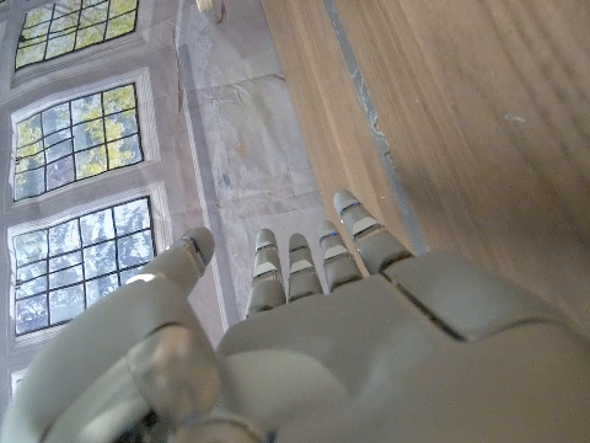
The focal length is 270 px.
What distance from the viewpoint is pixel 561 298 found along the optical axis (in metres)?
0.124

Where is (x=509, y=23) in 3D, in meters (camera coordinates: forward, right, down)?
(0.115, 0.080, -0.068)

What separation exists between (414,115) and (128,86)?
55.4cm

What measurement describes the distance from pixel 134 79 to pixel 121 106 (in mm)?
59

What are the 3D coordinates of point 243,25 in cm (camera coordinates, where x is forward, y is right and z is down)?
(55.7, -10.7, -36.6)

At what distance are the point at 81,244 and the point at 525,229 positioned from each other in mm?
566

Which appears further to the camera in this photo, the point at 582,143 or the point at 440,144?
the point at 440,144

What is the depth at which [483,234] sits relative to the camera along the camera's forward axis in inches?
6.10

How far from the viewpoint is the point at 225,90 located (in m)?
0.524

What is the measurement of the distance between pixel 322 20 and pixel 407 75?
0.507 ft

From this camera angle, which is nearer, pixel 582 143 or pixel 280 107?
pixel 582 143

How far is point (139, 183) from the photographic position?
46.5cm

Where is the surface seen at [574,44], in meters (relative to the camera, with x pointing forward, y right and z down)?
(0.098, 0.087, -0.051)

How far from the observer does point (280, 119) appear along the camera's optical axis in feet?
1.704

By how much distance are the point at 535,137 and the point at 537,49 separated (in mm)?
28

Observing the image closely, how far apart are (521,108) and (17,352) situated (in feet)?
2.184

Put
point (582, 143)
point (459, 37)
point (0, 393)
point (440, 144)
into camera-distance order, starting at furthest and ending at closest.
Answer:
point (0, 393) → point (440, 144) → point (459, 37) → point (582, 143)

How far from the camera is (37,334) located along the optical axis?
1.337 ft

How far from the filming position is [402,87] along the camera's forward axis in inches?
7.45

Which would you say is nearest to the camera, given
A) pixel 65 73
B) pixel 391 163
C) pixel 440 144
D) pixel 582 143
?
pixel 582 143

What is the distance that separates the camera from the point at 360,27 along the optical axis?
22.0 cm

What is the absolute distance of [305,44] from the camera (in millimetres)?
359
